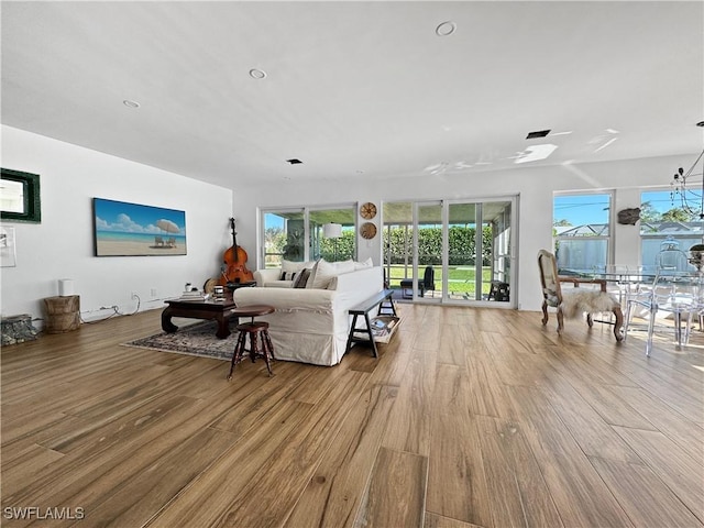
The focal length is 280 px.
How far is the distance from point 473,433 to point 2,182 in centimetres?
563

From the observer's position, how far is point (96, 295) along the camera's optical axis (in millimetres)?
4387

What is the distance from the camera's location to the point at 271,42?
80.4 inches

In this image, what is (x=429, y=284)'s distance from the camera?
236 inches

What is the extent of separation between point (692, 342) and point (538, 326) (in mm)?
1477

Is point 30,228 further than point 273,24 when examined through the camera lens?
Yes

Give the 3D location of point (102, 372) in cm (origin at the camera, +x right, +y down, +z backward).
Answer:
(-219, 95, -250)

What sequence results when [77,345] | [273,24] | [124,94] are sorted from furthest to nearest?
[77,345] > [124,94] > [273,24]

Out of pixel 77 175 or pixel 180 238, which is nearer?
pixel 77 175

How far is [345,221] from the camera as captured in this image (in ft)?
21.5

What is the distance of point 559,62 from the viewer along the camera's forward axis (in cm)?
225

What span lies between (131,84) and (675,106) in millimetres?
5337

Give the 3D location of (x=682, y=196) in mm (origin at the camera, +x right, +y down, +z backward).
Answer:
(4982, -1020, -4277)

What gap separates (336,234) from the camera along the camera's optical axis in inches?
238

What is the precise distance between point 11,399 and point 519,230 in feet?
21.7

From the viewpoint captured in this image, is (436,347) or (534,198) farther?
(534,198)

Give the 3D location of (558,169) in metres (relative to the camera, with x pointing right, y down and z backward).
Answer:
(3.68, -1.68, -5.07)

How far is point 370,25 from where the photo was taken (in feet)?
6.21

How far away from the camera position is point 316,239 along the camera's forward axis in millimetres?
6797

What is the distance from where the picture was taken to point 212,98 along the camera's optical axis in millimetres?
2801

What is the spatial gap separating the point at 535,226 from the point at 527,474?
4918 millimetres

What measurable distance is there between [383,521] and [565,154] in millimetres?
5442

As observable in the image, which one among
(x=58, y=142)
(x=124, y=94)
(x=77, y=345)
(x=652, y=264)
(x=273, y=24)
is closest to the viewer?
(x=273, y=24)
